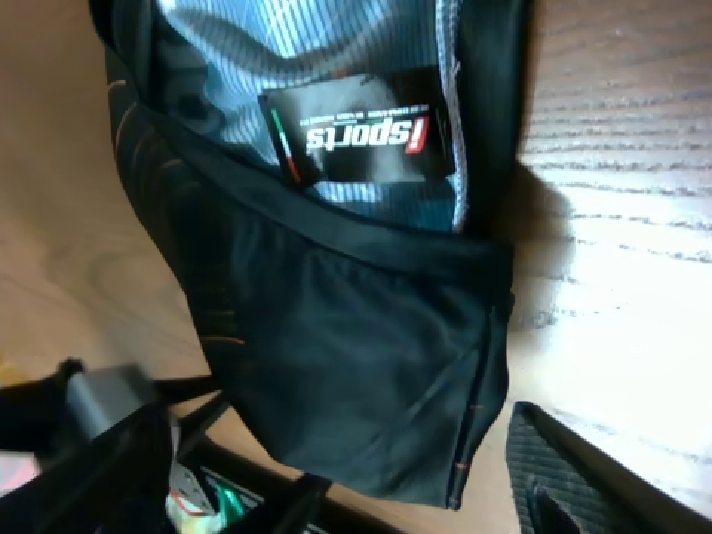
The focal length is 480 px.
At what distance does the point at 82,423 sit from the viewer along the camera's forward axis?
16.0cm

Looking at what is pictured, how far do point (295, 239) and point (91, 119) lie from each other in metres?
0.197

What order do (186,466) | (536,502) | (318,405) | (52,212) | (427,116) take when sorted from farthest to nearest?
(186,466), (52,212), (318,405), (427,116), (536,502)

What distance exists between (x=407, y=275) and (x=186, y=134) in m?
0.088

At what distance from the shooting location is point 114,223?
32.5 centimetres

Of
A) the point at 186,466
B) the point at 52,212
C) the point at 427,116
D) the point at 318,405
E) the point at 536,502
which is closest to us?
the point at 536,502

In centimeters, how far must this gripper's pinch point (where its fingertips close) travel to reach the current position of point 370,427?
6.9

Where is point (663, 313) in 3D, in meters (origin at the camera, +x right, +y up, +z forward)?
(0.095, -0.014, 0.151)

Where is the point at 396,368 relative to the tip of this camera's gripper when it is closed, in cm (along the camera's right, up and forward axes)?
(1.6, 0.2, 5.8)

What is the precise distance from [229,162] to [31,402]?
0.369ft

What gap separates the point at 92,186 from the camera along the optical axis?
317 mm

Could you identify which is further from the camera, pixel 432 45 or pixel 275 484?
pixel 275 484

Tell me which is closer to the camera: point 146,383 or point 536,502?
point 536,502

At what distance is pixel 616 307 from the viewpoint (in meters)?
0.158

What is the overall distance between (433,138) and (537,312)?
81 millimetres

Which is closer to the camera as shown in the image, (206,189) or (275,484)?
(206,189)

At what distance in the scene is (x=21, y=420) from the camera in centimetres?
16.5

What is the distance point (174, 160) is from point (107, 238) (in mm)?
210

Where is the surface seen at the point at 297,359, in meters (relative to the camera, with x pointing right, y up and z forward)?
(-0.021, -0.033, 0.169)

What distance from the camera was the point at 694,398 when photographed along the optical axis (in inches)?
6.25

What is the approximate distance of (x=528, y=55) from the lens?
5.31 inches

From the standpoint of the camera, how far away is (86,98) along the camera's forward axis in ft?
0.879

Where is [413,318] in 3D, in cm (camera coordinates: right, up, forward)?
(1.7, -1.5, 14.6)

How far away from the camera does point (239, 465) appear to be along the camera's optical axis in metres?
0.409

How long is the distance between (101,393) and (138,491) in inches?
4.01

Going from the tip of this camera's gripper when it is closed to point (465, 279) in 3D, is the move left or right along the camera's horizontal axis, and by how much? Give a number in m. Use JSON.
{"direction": "right", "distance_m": 0.035}

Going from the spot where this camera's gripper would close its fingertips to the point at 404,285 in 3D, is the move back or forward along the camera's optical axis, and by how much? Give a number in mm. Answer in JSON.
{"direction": "forward", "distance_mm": 52}
